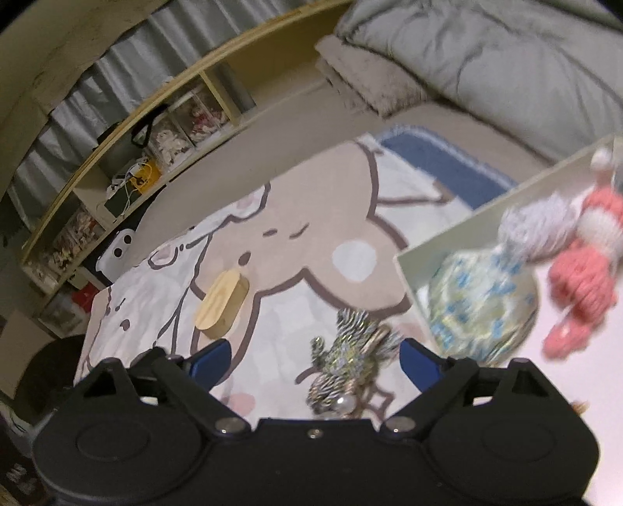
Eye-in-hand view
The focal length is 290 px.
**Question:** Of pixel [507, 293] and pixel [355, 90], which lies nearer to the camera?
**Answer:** pixel [507, 293]

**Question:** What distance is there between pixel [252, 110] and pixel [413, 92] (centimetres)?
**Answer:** 72.0

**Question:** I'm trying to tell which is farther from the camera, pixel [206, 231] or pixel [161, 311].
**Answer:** pixel [206, 231]

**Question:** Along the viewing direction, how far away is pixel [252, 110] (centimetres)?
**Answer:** 101.4

